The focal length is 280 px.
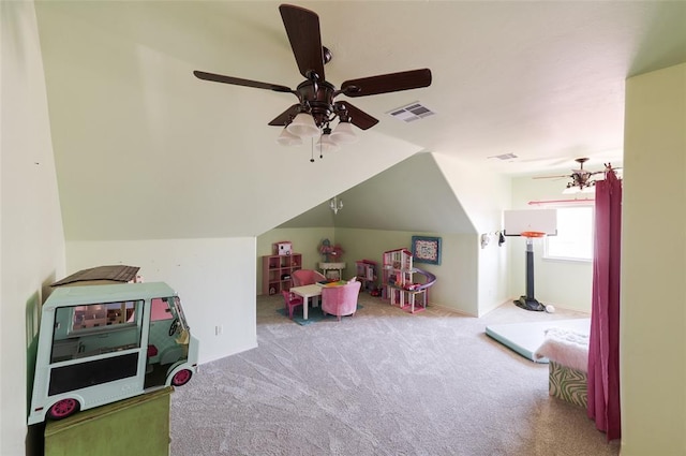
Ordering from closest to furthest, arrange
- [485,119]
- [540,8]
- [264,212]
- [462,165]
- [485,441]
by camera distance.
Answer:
[540,8] → [485,441] → [485,119] → [264,212] → [462,165]

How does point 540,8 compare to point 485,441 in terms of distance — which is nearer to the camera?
point 540,8

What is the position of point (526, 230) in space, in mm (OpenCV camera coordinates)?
(3269, 38, 4926)

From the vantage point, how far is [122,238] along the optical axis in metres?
2.80

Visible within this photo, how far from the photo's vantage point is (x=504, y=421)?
2.33 m

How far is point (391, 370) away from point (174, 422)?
2.12 meters

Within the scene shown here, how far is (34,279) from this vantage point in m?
1.25

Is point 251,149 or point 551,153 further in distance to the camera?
point 551,153

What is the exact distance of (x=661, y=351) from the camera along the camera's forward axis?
5.47 ft

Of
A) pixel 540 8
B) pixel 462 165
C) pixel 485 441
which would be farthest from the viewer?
pixel 462 165

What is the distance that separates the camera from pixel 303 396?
266 centimetres

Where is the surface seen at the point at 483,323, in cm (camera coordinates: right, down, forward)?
(230, 156, 452)

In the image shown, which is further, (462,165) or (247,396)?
(462,165)

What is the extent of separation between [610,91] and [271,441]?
359cm

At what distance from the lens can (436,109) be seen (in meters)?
2.31

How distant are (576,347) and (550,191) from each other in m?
3.77

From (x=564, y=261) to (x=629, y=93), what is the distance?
4.37 metres

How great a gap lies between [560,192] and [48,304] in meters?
6.71

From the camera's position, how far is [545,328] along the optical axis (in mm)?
4129

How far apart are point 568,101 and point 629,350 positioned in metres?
1.81

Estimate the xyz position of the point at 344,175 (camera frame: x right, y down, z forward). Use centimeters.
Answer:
(2, -61, 320)

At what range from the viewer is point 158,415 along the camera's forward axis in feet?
4.31

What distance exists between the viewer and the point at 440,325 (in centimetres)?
446
